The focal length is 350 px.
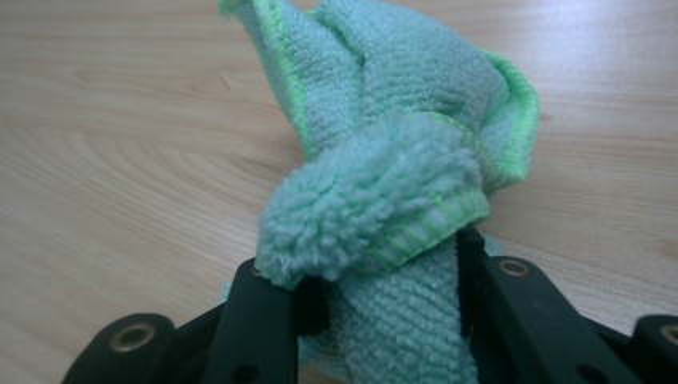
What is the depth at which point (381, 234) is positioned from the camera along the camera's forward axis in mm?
65

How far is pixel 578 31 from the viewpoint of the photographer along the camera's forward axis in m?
0.172

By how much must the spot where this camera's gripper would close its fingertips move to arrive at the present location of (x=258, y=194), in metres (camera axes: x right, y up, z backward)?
(-0.046, 0.005, -0.048)

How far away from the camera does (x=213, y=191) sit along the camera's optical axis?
6.59 inches

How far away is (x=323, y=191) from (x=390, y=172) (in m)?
0.013

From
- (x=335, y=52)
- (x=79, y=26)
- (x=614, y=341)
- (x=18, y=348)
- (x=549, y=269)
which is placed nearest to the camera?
(x=614, y=341)

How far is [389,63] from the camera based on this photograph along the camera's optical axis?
74 millimetres

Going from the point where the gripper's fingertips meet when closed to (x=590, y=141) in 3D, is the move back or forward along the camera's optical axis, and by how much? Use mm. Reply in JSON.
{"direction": "forward", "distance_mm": 25}

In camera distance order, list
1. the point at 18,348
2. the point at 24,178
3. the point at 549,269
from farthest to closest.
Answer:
the point at 24,178 → the point at 18,348 → the point at 549,269

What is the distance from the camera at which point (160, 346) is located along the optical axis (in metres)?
0.056

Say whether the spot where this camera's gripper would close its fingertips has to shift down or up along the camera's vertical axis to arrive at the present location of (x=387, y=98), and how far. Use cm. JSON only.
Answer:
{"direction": "up", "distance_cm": 2.6}

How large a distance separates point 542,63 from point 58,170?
0.891 feet

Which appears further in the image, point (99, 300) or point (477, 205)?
point (99, 300)

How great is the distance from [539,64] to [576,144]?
5.1cm

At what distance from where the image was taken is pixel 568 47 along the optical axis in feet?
0.551

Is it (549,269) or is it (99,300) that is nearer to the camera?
(549,269)

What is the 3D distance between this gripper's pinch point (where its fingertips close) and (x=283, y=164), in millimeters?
68

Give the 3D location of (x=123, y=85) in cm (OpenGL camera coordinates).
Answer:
(-15.0, 7.4, -24.1)

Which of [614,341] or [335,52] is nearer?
[614,341]

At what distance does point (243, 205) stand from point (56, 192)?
12.0 cm

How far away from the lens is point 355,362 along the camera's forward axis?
6.9cm

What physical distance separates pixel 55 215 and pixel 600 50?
0.286 m

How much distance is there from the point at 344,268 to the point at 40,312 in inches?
6.33

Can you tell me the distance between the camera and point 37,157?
21.7 cm

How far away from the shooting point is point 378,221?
0.063m

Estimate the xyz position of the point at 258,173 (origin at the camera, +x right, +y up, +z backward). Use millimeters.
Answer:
(-38, 9, -167)

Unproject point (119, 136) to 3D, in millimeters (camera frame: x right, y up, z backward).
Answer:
(-133, 33, -209)
